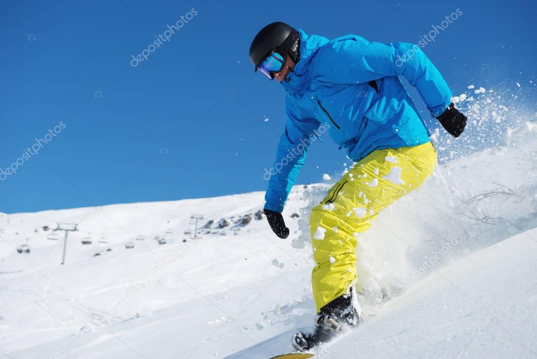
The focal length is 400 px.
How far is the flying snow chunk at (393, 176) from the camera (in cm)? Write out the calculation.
Edges: (383, 177), (401, 177)
Real span: about 11.4 cm
Span in pixels = 401 - 383 = 18 px
Distance = focal length * real span / span in pixels = 400 * 11.4 / 18 = 253.3 cm
